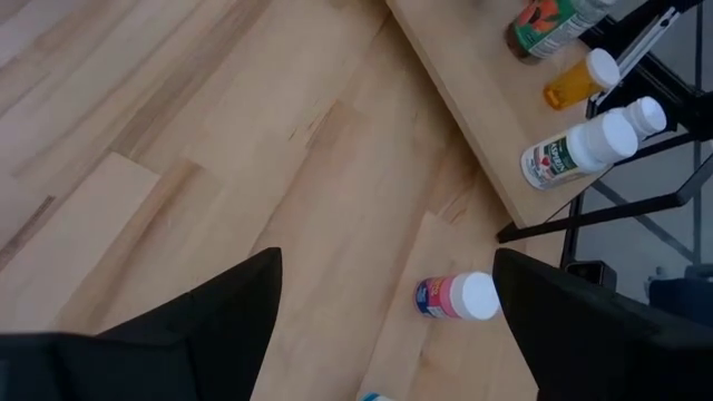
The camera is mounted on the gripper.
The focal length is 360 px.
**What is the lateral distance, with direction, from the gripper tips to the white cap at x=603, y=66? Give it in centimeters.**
25.7 cm to the right.

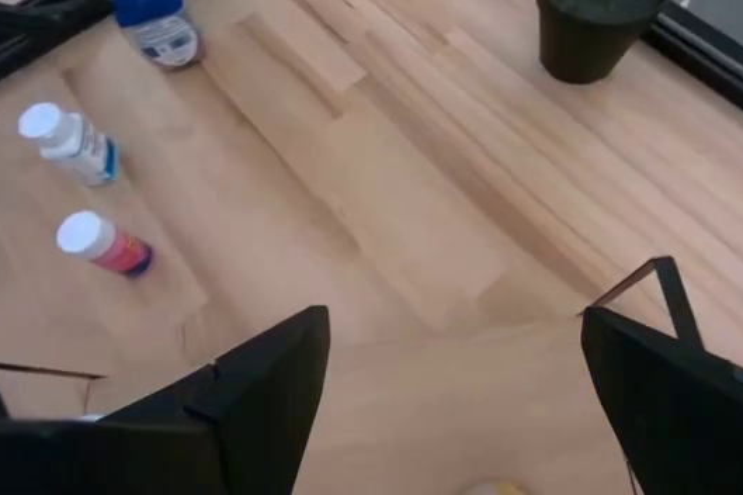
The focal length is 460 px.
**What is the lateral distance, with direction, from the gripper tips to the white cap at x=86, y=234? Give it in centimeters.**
28.7 cm to the left.

